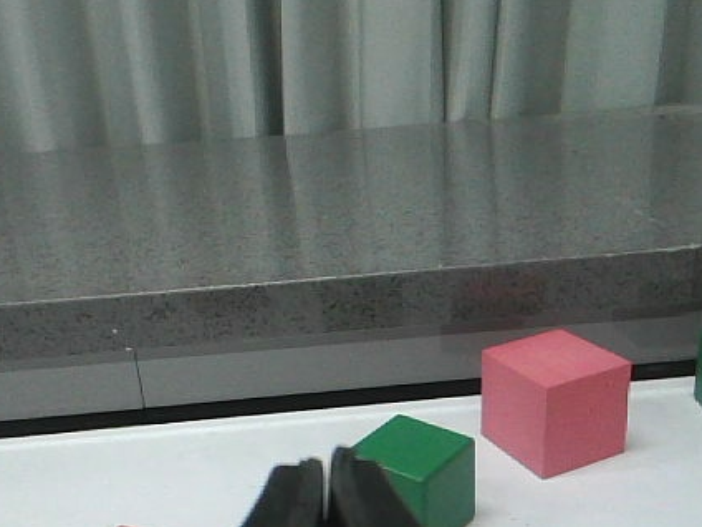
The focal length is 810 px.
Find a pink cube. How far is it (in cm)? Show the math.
Pixel: (552, 388)
Edges: (482, 403), (626, 403)
Apparent size = 626 - 482 = 144 px
Actual size: about 8.2 cm
Depth = focal length * actual size / apparent size = 810 * 8.2 / 144 = 46.1 cm
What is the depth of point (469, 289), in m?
0.532
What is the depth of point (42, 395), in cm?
55.8
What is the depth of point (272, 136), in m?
1.107
